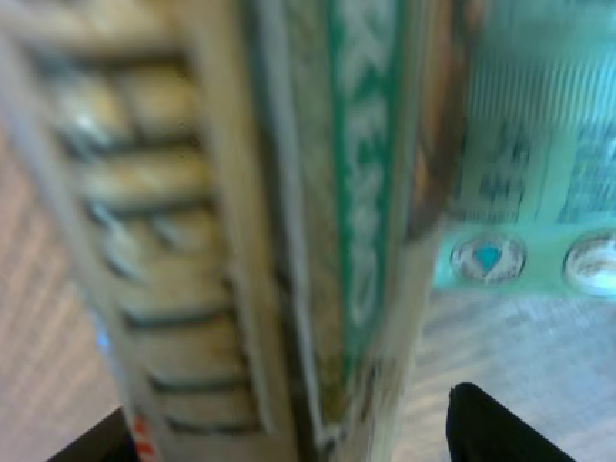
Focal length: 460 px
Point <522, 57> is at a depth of 7.6 centimeters.
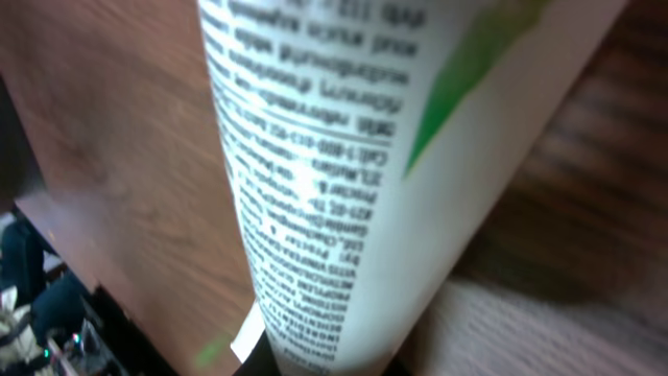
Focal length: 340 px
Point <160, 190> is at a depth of 18.1 centimeters.
